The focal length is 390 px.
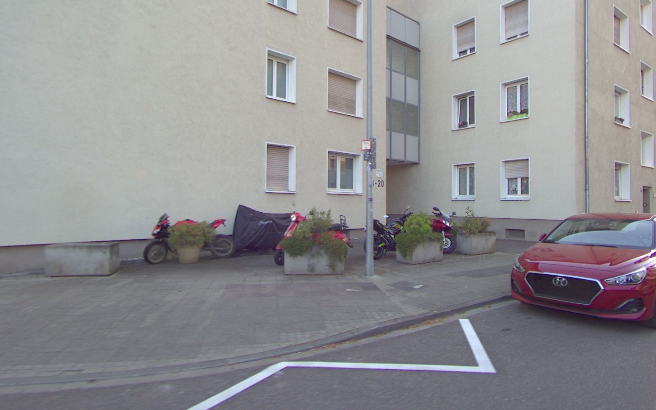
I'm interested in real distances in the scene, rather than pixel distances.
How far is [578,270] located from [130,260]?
859 cm

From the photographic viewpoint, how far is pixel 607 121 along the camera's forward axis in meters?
16.4

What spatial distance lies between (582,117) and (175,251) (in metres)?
14.9

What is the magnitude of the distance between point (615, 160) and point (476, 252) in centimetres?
1067

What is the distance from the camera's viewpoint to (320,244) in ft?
26.4

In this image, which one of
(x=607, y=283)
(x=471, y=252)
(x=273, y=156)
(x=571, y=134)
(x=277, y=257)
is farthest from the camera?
(x=571, y=134)

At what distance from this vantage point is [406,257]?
9.60 m

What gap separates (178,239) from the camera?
310 inches

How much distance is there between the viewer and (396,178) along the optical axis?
68.6ft

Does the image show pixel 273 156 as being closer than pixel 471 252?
No

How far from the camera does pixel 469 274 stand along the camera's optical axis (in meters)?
8.10

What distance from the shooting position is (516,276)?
6023mm

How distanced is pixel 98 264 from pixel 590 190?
1656cm

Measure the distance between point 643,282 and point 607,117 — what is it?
14062mm

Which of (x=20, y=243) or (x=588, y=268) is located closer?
(x=588, y=268)

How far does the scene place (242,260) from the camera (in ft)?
29.9

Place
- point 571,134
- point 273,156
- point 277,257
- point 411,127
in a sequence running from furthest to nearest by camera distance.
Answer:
point 411,127 > point 571,134 > point 273,156 > point 277,257

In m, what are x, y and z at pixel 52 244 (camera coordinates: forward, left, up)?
(7.33, 5.29, -0.73)

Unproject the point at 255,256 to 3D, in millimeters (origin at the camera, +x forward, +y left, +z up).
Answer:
(9792, 1837, -1235)

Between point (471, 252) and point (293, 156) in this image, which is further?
point (293, 156)

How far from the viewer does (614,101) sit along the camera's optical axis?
1797cm

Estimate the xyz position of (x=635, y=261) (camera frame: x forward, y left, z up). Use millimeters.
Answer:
(5276, -3963, -698)

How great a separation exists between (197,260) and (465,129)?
1390cm
